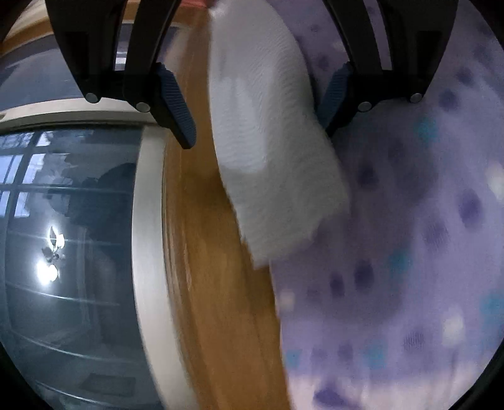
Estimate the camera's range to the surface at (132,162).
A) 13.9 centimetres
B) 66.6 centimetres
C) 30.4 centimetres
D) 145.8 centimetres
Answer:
C
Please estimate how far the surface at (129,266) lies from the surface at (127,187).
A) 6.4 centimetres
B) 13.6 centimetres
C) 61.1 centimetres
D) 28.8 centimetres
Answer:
B
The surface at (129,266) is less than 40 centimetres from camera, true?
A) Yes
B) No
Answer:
A
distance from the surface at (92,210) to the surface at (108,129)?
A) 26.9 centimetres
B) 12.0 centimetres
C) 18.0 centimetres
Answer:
C
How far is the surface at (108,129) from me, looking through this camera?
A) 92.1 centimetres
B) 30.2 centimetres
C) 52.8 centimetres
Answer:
B
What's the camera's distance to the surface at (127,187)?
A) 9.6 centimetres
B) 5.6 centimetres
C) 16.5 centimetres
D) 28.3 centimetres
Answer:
D
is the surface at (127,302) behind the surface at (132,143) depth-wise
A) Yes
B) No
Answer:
B
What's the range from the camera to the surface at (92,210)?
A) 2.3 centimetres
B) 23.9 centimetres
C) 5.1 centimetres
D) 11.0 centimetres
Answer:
B
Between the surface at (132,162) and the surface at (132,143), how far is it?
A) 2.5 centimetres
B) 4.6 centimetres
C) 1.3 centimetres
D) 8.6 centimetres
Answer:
B
